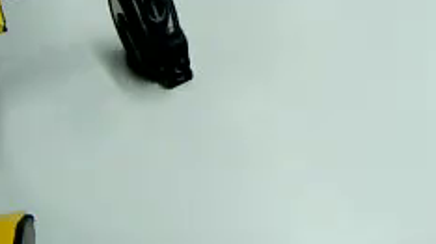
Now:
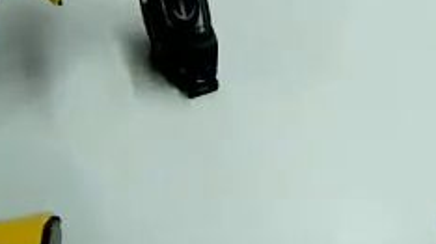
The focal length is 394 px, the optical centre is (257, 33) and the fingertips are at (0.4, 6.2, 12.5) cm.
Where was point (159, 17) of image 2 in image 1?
[135, 23]
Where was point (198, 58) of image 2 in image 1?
[173, 54]
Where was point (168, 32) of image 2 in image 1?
[144, 36]
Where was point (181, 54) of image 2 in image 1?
[159, 55]
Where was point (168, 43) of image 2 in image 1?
[145, 47]
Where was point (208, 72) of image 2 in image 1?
[183, 64]
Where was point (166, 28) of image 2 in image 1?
[142, 32]
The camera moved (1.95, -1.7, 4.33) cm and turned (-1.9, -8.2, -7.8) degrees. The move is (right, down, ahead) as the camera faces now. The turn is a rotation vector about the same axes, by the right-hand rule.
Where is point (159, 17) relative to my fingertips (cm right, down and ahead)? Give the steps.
Same point in image 1: (135, 23)
Lens distortion: small
Corrected for the turn = (135, 23) rotated by (1.9, 8.2, 7.8) degrees = (197, -2)
Parallax in x = 197 - 159 = 38 px
Pixels from centre = 197 - 257 = -60 px
Depth = (focal length * move right - pixels from centre * move ahead) / parallax = (394 * 1.95 - (-60) * 4.33) / 38 = (768.3 - (-259.8)) / 38 = 1028.1 / 38 = 27.1 cm
Right of the camera: about -6.9 cm
Down from the camera: about -1.1 cm
From the fingertips = (right, down, depth) - fingertips = (-6.9, -1.1, 27.1) - (0.4, 6.2, 12.5) = (-7.3, -7.3, 14.6) cm
Between the fingers? no
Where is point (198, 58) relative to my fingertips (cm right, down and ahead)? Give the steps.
Same point in image 1: (173, 54)
Lens distortion: small
Corrected for the turn = (173, 54) rotated by (1.9, 8.2, 7.8) degrees = (229, 33)
Parallax in x = 229 - 198 = 31 px
Pixels from centre = 229 - 257 = -28 px
Depth = (focal length * move right - pixels from centre * move ahead) / parallax = (394 * 1.95 - (-28) * 4.33) / 31 = (768.3 - (-121.24)) / 31 = 889.54 / 31 = 28.7 cm
Right of the camera = (x - centre x) * depth / focal length = (198 - 257) * 28.7 / 394 = -4.3 cm
Down from the camera = (y - centre y) * depth / focal length = (58 - 33) * 28.7 / 394 = 1.8 cm
From the fingertips = (right, down, depth) - fingertips = (-4.3, 1.8, 28.7) - (0.4, 6.2, 12.5) = (-4.7, -4.4, 16.2) cm
Between the fingers? no
